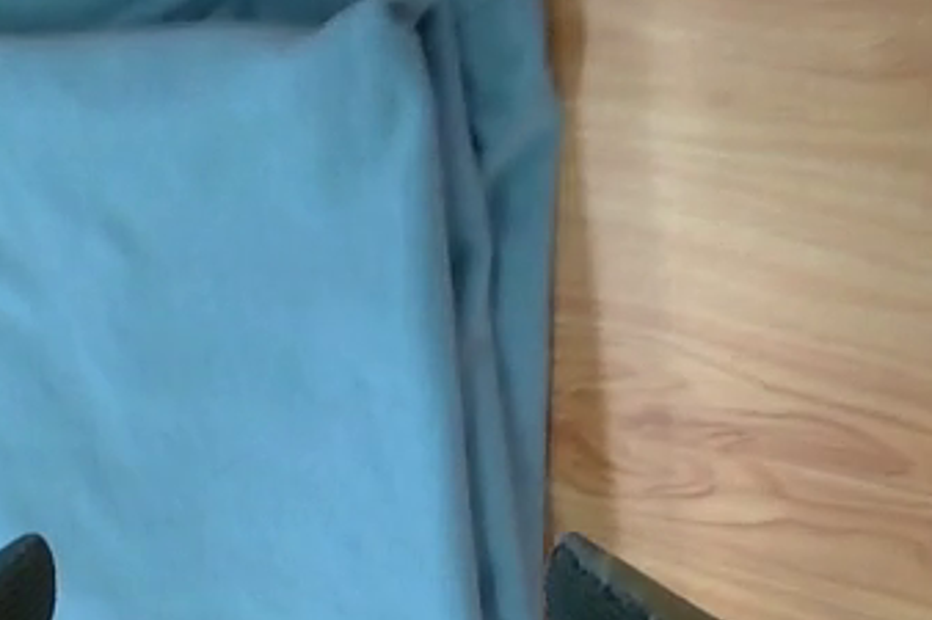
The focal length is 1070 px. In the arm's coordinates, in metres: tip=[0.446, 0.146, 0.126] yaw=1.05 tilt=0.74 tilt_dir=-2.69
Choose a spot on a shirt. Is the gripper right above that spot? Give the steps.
Shirt: pixel (161, 340)
Spot straight below the gripper: (609, 327)
Gap right in the picture ≈ -0.106 m
Gap up in the picture ≈ -0.020 m
Picture right, in the arm's axes = (cos(yaw), sin(yaw)) = (cos(1.05), sin(1.05)) = (0.498, 0.867)
Picture up, in the arm's axes = (-sin(yaw), cos(yaw)) = (-0.867, 0.498)
Move = gap right × picture right + gap up × picture up = -0.106 × (0.498, 0.867) + (-0.020) × (-0.867, 0.498) = (-0.035, -0.102) m
Target = tip + move = (0.446, 0.146) + (-0.035, -0.102) = (0.411, 0.044) m
Distance to move = √((-0.035)² + (-0.102)²) = 0.108 m
Lined up (within 0.02 m)? 0.108 ≥ 0.02, so no
